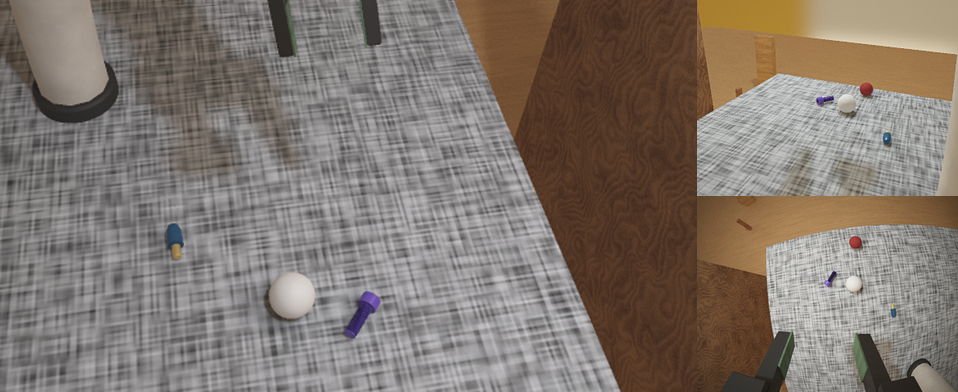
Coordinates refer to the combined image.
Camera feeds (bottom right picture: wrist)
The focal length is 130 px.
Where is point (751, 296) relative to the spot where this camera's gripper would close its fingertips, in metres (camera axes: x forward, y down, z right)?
(0.571, -0.024, -0.450)

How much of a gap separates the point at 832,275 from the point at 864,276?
3.49 inches

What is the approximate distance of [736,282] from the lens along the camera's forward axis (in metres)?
0.554

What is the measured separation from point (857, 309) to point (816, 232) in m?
1.044

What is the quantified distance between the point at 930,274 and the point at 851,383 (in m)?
0.425

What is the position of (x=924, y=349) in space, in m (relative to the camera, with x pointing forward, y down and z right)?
(0.301, 0.179, 0.313)

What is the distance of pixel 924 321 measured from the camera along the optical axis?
1.003 feet

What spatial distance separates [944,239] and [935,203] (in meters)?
1.474

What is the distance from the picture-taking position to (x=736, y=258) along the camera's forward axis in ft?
4.309

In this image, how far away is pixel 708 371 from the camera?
286 mm

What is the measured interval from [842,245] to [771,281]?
0.815 ft

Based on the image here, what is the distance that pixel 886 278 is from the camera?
0.331 metres

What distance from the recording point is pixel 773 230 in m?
1.225

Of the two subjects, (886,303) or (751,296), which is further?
(751,296)

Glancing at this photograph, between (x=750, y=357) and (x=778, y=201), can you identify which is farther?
(x=778, y=201)

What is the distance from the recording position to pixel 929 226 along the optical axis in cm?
30.3

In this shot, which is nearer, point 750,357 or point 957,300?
point 957,300

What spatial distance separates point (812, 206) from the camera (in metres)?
1.158

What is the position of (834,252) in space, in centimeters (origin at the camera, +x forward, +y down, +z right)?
(35.6, -11.8, 2.0)

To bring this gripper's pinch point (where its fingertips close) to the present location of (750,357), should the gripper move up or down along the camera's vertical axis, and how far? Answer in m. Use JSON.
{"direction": "down", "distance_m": 0.313}

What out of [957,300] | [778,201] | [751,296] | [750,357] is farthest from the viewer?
[778,201]

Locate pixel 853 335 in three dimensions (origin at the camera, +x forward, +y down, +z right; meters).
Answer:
(0.342, 0.116, 0.074)

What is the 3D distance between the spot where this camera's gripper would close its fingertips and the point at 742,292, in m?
0.681

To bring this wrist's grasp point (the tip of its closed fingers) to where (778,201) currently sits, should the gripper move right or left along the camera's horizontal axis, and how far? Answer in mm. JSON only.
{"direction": "left", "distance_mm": 615}

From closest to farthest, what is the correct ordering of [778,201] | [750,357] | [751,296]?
1. [750,357]
2. [751,296]
3. [778,201]

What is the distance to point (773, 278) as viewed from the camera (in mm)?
386

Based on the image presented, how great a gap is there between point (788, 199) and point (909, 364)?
70.42 inches
